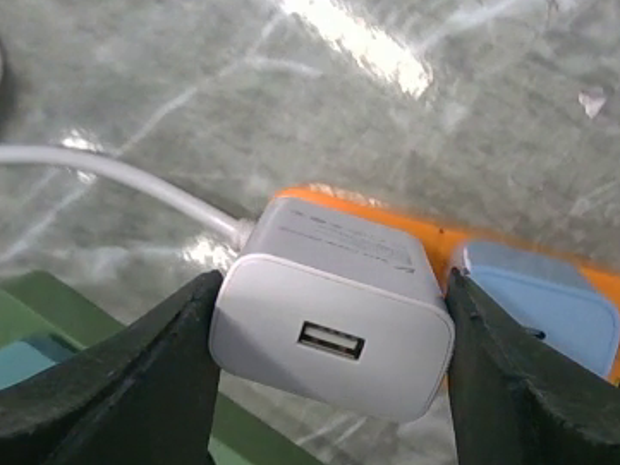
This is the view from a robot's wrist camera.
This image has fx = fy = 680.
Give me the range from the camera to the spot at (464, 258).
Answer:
6.9 in
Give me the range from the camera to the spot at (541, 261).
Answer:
7.4 in
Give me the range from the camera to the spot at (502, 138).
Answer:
9.0 in
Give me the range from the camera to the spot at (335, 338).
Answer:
5.2 in
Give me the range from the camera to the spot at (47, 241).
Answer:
10.6 in
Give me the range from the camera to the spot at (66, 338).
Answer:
9.4 in
